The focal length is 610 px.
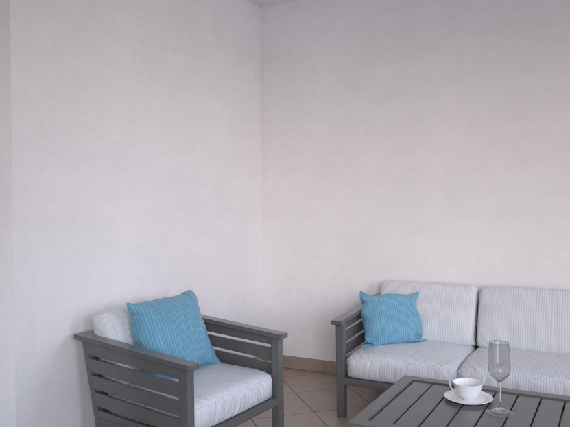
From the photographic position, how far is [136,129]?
365cm

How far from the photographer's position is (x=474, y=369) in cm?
336

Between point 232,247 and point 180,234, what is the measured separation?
2.06ft

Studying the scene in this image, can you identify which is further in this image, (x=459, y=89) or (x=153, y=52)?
(x=459, y=89)

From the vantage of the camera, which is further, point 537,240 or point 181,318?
point 537,240

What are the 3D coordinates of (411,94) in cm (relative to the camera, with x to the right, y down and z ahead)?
(90, -85, 430)

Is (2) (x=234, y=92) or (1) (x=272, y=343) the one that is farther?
(2) (x=234, y=92)

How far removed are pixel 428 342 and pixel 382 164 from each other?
4.32ft

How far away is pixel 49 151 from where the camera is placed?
3.11m

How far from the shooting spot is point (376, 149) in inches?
175

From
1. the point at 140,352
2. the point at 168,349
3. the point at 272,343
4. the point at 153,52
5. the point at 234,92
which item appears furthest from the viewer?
the point at 234,92

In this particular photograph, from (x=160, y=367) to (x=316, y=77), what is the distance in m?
2.65

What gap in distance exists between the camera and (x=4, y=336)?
9.61 feet

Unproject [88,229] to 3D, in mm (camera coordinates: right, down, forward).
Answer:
(-1070, 85, 3333)

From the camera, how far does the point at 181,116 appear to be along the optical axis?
4.02 metres

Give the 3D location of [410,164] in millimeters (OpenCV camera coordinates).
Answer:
(896, -353, 4320)

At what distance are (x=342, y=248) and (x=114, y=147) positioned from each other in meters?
1.89

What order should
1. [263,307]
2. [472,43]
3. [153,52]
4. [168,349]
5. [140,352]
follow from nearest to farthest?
[140,352]
[168,349]
[153,52]
[472,43]
[263,307]

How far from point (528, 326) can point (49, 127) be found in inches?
117

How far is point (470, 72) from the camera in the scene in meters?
4.10

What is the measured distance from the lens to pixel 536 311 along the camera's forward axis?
12.1ft

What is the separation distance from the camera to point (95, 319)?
319cm

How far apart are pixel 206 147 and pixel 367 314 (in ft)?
5.22
